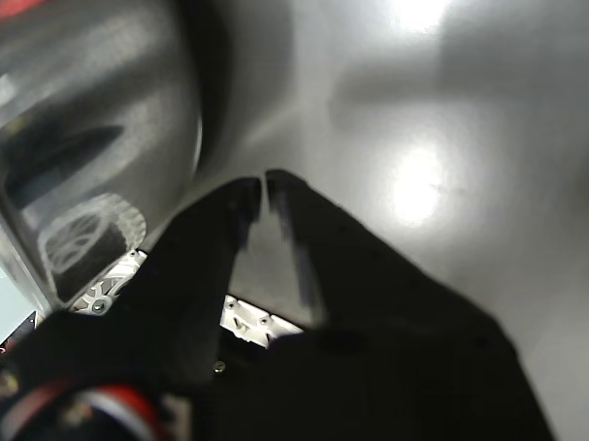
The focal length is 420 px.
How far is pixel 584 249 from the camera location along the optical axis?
0.362 ft

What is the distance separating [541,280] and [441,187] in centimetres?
5.3

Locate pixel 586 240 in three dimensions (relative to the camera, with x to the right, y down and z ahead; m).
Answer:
(0.096, 0.007, 0.108)

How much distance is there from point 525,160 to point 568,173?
15 mm

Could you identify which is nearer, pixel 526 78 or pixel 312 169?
pixel 526 78

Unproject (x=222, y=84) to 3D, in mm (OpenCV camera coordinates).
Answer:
(-28, -54, 158)

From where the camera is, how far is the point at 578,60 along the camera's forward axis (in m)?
0.079

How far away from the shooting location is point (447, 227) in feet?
0.463

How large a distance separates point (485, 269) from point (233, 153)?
115 mm

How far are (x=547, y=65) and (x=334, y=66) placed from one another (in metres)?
0.068

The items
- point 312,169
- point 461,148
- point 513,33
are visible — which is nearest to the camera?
point 513,33

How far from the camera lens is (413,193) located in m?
0.141

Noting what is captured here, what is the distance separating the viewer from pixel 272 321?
24.3cm

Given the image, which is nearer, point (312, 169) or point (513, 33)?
point (513, 33)

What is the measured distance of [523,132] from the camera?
10.3cm

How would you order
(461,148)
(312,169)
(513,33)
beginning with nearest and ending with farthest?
(513,33) → (461,148) → (312,169)

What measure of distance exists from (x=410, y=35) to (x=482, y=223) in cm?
6.7

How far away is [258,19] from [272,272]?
13.4cm

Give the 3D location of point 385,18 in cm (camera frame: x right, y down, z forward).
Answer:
(2.6, -5.8, 10.6)

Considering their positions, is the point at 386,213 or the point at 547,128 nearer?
the point at 547,128

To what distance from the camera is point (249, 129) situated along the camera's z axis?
0.165 metres

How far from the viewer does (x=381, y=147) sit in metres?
0.137

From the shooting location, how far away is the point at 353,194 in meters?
0.157
